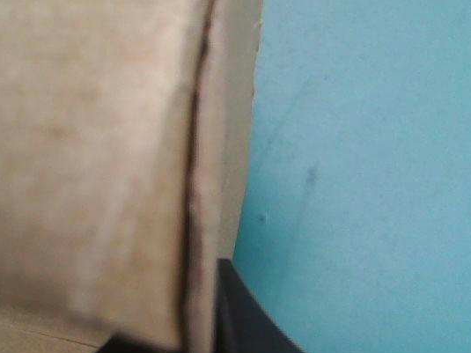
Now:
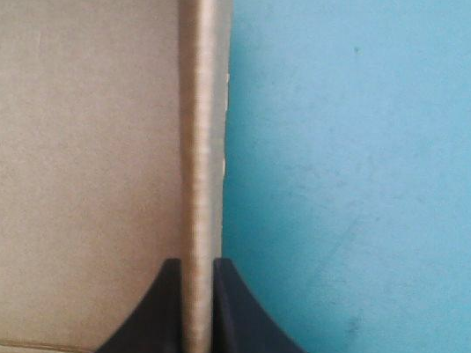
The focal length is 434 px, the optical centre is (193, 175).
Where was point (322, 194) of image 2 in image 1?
[275, 60]
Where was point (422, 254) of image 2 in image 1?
[366, 104]
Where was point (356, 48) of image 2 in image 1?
out of view
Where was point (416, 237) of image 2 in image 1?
[360, 89]
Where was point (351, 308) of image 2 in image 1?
[309, 160]
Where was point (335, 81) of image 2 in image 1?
out of view
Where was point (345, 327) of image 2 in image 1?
[305, 177]
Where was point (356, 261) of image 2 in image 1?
[310, 117]
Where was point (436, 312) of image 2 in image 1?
[384, 153]
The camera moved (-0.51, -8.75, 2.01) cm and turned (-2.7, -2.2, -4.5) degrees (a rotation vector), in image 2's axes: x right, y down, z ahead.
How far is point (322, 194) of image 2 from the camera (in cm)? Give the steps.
In image 1: (275, 60)
Lens distortion: small
Corrected for the turn = (275, 60) rotated by (2.7, 2.2, 4.5) degrees = (303, 44)
Shift in y = 44 - 194 = -150 px
Pixels from centre = 44 - 175 = -131 px
Depth = (focal length · move down - pixels from centre · move ahead) / shift = (434 · (-8.75) - (-131) · 2.01) / (-150) = (-3797.5 - (-263.31)) / (-150) = -3534.19 / (-150) = 23.6 cm
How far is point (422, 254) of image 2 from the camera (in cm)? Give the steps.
In image 1: (366, 104)
Lens distortion: small
Corrected for the turn = (366, 104) rotated by (2.7, 2.2, 4.5) degrees = (393, 96)
Shift in y = 96 - 254 = -158 px
Pixels from centre = 96 - 175 = -79 px
Depth = (focal length · move down - pixels from centre · move ahead) / shift = (434 · (-8.75) - (-79) · 2.01) / (-158) = (-3797.5 - (-158.79)) / (-158) = -3638.71 / (-158) = 23.0 cm
